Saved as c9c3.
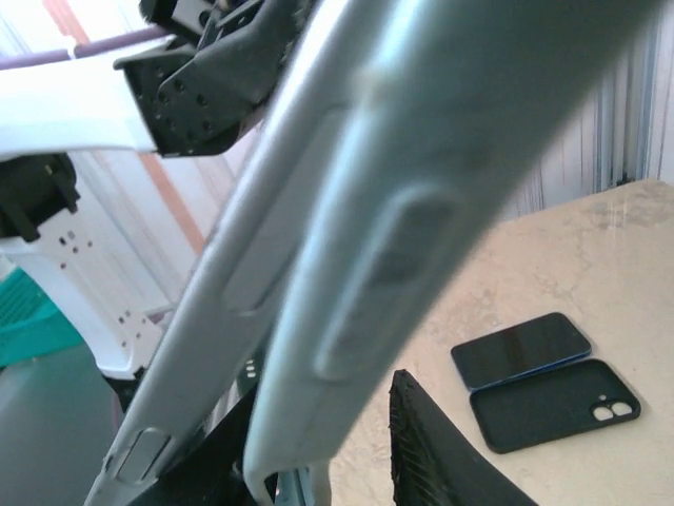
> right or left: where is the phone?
right
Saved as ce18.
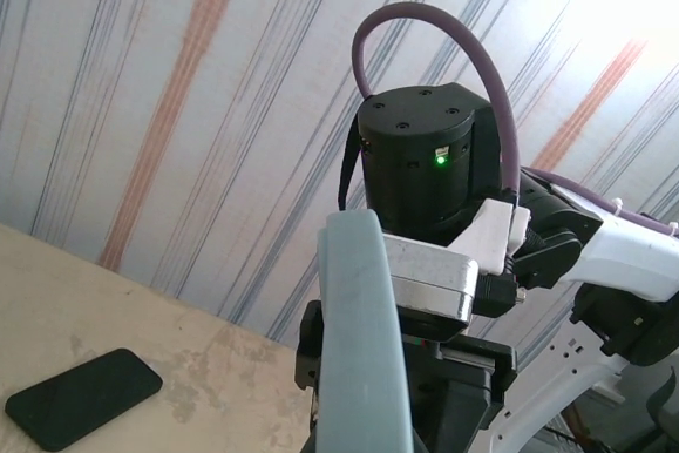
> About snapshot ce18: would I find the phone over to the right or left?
left
